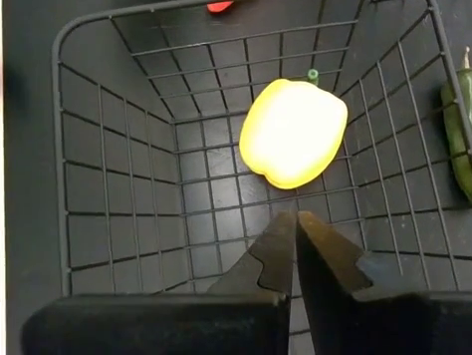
<question>From this photo, how wide is the yellow bell pepper, in cm?</question>
<answer>6.8 cm.</answer>
<question>Find the distance between the yellow bell pepper and the camera. Use cm.</question>
<answer>22.5 cm.</answer>
